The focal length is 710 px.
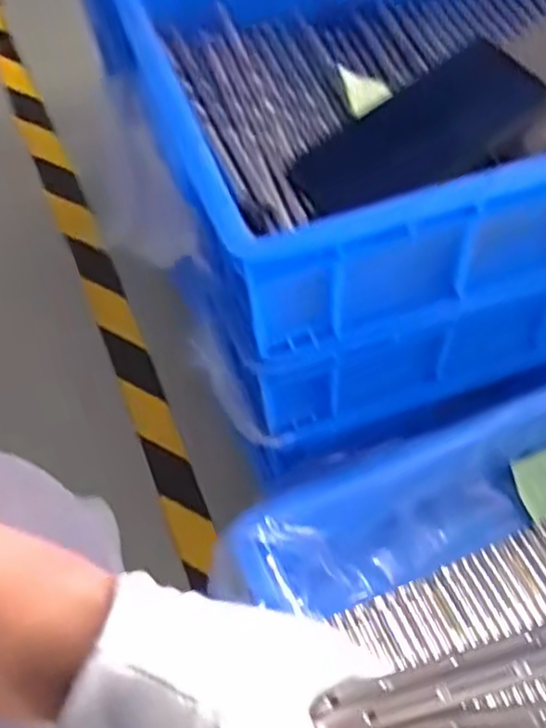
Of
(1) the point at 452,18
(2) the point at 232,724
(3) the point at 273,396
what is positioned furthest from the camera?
(1) the point at 452,18

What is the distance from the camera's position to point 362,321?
480 millimetres

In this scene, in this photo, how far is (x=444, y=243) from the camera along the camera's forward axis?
1.476 ft

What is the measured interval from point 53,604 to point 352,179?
0.343 metres

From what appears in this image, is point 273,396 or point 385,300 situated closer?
point 385,300

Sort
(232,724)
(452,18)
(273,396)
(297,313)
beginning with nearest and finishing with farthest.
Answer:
1. (232,724)
2. (297,313)
3. (273,396)
4. (452,18)

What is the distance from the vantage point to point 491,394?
0.611 m

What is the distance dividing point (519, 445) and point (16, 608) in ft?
1.541

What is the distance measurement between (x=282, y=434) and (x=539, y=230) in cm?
23.9

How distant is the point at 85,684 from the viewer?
211 mm

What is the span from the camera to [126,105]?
63.7 cm

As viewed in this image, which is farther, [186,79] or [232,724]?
[186,79]

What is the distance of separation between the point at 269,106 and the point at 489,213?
0.173m

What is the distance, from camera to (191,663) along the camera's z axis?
0.688ft

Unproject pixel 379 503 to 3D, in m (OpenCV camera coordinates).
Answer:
(0.084, 0.110, 0.548)

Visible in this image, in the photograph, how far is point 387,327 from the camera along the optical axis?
49.1 centimetres

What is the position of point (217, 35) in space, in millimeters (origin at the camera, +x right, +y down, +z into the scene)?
(-35, -226, 547)

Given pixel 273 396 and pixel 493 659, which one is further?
pixel 273 396

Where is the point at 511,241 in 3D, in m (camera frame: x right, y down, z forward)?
(0.158, -0.080, 0.473)

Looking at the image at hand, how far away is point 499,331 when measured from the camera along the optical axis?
1.806ft

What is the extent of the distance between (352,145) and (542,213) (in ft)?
0.423

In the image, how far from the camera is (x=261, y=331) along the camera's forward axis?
1.502 ft

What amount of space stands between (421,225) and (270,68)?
18.8 centimetres
